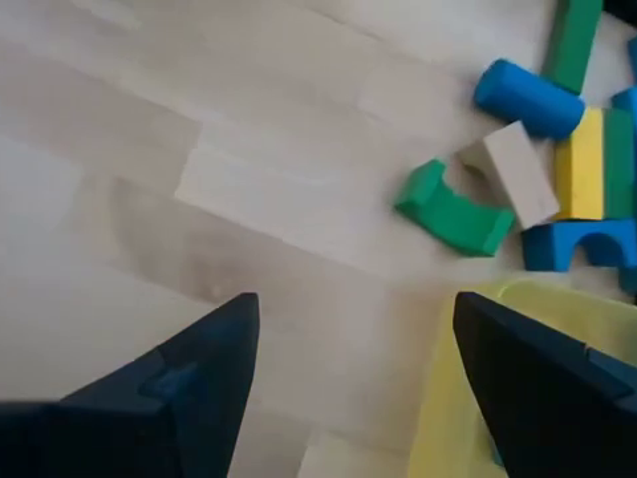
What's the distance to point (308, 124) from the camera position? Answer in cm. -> Its depth is about 26.1 centimetres.
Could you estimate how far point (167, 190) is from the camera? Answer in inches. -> Point (167, 190) sits about 9.7 inches away.
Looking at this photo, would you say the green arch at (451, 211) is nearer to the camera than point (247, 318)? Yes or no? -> no
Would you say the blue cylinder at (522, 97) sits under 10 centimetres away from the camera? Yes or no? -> no
